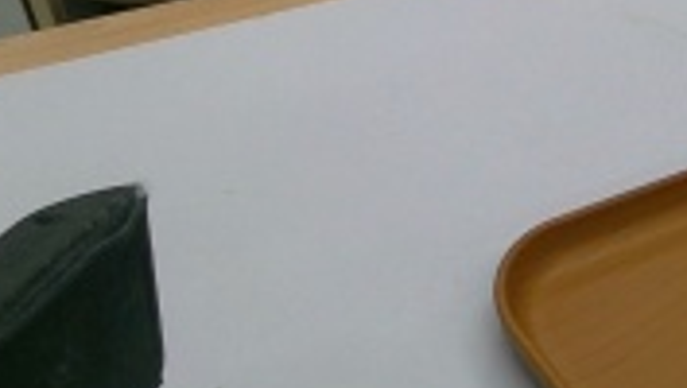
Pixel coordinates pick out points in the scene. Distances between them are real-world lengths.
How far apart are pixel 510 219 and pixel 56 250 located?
0.660 ft

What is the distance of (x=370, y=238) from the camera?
10.58 inches

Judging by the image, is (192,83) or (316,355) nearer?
(316,355)

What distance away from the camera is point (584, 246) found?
0.801 ft

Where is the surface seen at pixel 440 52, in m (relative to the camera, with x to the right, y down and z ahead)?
(0.043, -0.062, 0.366)

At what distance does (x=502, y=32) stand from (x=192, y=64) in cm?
13.9

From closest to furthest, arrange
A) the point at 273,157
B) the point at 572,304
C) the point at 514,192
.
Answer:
the point at 572,304
the point at 514,192
the point at 273,157

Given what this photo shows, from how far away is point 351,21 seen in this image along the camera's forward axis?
0.403 metres

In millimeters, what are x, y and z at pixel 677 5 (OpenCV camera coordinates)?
(158, -89, 379)

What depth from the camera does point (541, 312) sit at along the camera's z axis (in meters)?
0.229

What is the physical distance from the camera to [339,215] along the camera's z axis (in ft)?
0.921

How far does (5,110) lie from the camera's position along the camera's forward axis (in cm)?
36.7

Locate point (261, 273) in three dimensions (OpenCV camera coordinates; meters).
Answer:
(-0.024, 0.024, 0.262)

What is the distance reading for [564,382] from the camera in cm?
20.0

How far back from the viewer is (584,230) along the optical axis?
0.800ft

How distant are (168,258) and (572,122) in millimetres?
152

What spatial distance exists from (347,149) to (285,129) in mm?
30

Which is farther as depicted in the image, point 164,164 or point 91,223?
point 164,164

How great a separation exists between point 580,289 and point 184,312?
0.114m

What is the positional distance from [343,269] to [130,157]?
0.110 metres

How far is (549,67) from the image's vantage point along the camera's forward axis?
34.5 centimetres

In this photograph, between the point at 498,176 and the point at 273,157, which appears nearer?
the point at 498,176

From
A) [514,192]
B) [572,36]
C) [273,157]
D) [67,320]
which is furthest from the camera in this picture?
[572,36]
